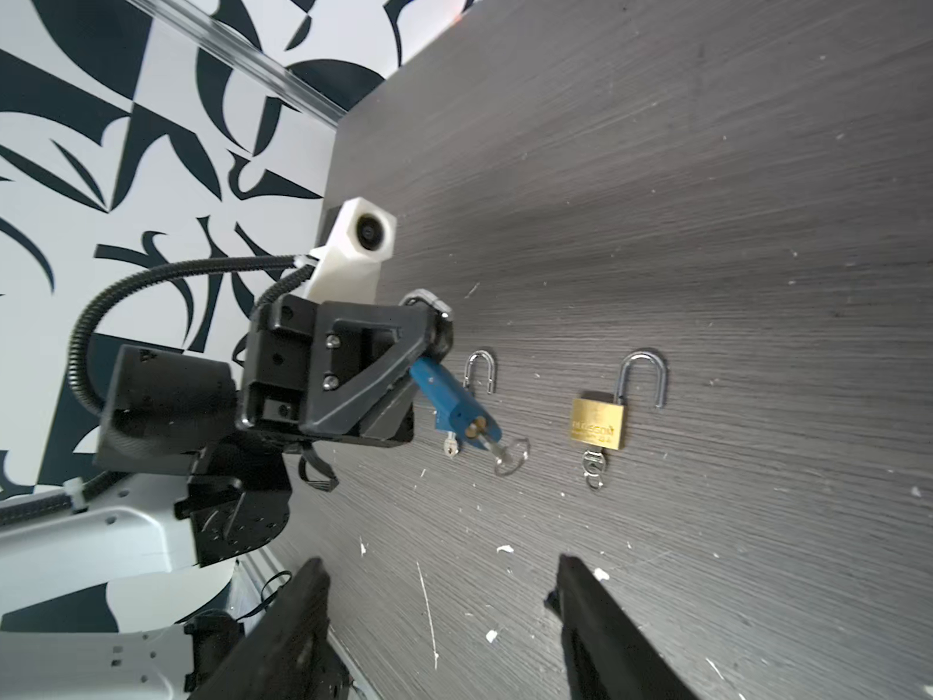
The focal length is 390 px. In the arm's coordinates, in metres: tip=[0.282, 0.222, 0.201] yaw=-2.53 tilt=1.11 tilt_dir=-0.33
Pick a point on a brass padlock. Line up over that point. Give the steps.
Brass padlock: pixel (595, 419)
Where the gripper would land: (706, 535)
Gap right in the image ≈ -0.049 m
Gap up in the image ≈ 0.065 m
Image right, in the arm's axes = (cos(yaw), sin(yaw)) = (cos(-2.53), sin(-2.53)) = (-0.819, -0.574)
Image up, in the arm's axes = (-sin(yaw), cos(yaw)) = (0.574, -0.819)
Move = gap right * image right + gap up * image up = -0.049 * (-0.819, -0.574) + 0.065 * (0.574, -0.819) = (0.077, -0.025) m
New position = tip + move = (0.282, 0.222) + (0.077, -0.025) = (0.359, 0.197) m
Length of the move = sqrt(0.077^2 + (-0.025)^2) = 0.081 m
Lined up to begin with (within 0.02 m)? 0.081 >= 0.02, so no
